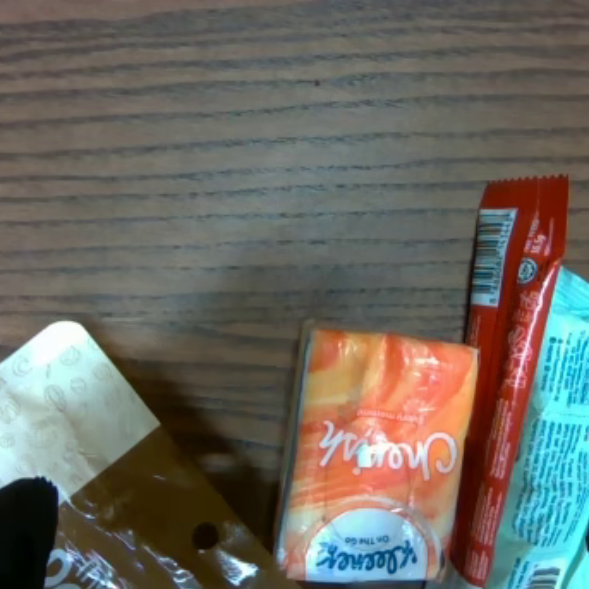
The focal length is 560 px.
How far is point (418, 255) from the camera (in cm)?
18.7
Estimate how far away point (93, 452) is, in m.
0.161
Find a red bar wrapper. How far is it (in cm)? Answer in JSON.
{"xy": [524, 205], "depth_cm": 17.3}
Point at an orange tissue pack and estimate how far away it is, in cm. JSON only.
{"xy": [383, 394], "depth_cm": 16.2}
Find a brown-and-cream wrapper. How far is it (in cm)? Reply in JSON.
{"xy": [50, 419], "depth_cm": 16.1}
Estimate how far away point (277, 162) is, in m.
0.182
